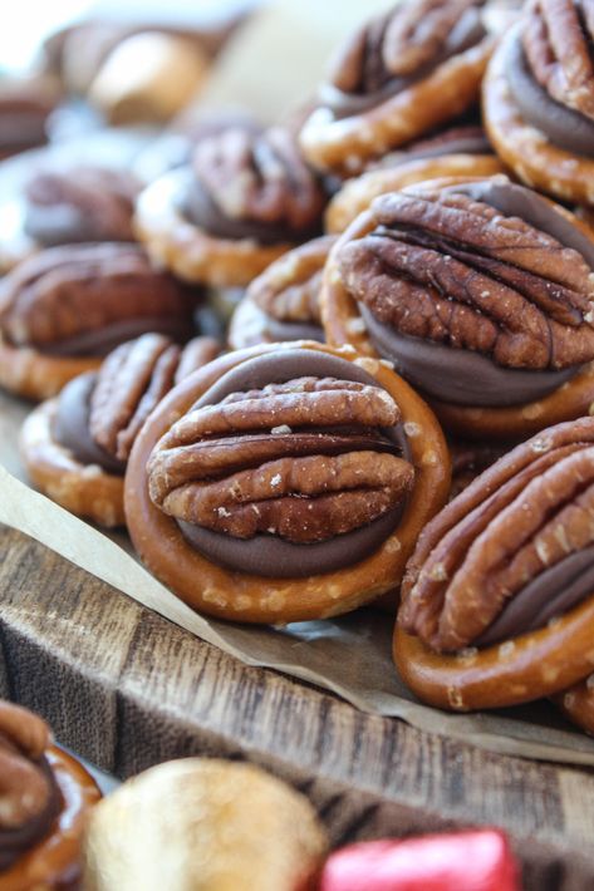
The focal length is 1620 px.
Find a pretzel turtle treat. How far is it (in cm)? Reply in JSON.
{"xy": [285, 482], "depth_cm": 18.9}
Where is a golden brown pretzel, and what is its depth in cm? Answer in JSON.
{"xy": [255, 587], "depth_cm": 19.4}
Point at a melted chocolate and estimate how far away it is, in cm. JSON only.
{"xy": [270, 545], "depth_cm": 19.2}
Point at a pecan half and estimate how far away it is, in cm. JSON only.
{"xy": [284, 461], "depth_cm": 18.9}
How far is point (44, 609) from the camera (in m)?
0.195
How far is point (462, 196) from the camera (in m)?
0.203
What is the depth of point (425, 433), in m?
0.196
